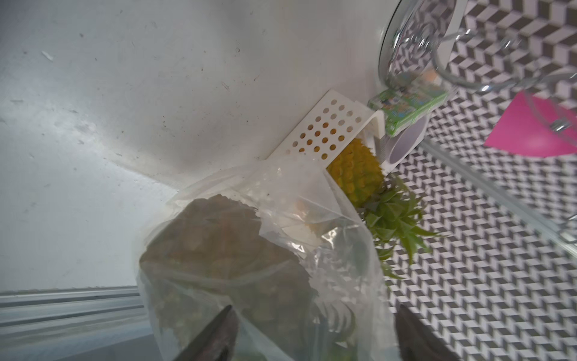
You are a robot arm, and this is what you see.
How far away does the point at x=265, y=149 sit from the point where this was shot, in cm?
29.3 centimetres
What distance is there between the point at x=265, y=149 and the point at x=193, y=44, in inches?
5.7 inches
